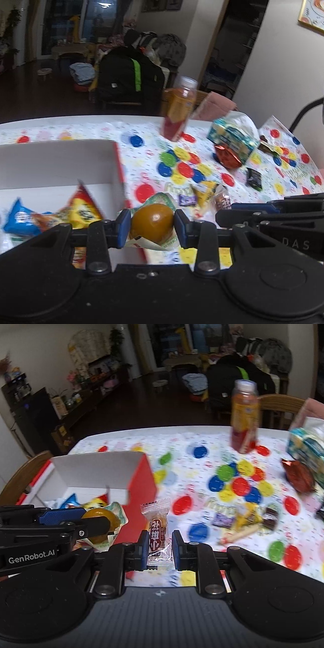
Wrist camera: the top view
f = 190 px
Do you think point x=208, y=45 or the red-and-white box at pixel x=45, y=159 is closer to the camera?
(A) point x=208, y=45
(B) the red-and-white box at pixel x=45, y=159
(B) the red-and-white box at pixel x=45, y=159
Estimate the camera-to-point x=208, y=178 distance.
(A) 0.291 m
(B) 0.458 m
(B) 0.458 m
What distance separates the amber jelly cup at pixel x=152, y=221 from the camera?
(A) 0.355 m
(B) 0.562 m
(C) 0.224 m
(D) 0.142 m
(D) 0.142 m
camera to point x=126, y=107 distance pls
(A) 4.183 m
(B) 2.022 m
(B) 2.022 m
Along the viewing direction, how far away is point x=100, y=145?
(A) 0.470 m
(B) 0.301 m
(B) 0.301 m
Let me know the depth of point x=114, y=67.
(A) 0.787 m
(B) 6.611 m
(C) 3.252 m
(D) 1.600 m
(D) 1.600 m
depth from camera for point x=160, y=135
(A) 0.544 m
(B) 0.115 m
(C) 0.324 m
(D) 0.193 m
(A) 0.544 m
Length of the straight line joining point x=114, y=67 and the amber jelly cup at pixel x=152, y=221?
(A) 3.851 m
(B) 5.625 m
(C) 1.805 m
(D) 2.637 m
(C) 1.805 m
